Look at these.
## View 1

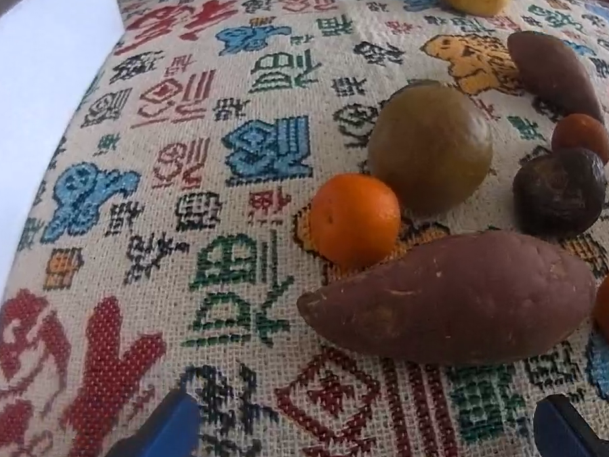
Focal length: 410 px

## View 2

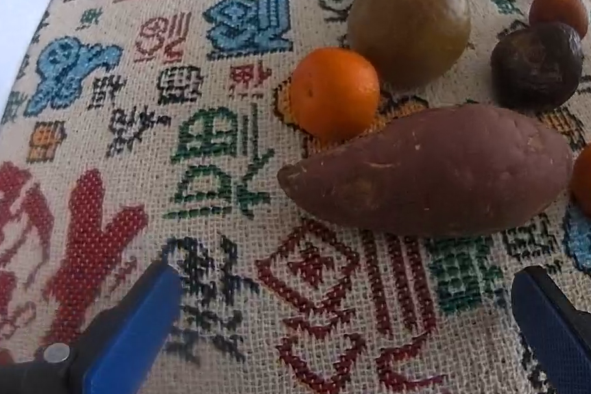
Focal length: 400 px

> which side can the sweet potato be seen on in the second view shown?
Right
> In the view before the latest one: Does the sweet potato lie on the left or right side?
Right
